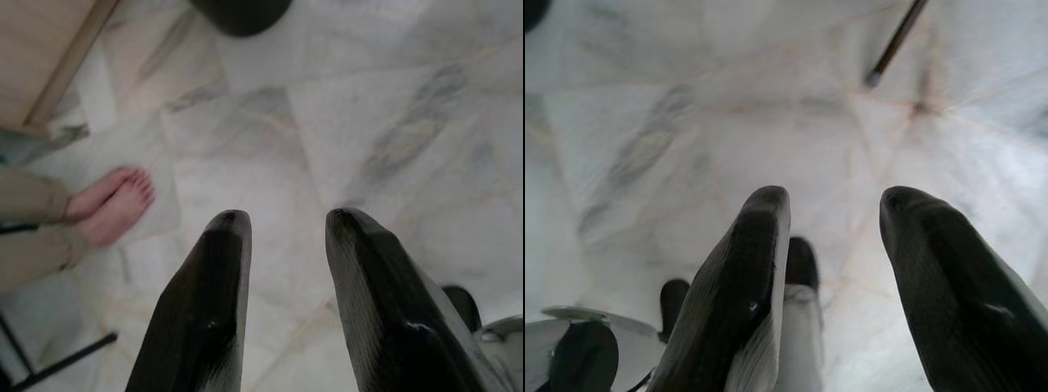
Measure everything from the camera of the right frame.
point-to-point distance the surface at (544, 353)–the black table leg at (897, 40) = 66.4 cm
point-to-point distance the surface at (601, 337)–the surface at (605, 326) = 1.6 cm
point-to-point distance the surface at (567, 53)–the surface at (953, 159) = 97.0 cm
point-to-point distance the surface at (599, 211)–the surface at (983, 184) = 79.6 cm
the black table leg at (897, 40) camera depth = 60.7 cm
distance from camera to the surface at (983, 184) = 66.2 cm
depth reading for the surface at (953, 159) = 66.4 cm
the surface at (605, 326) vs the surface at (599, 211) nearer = The surface at (605, 326)
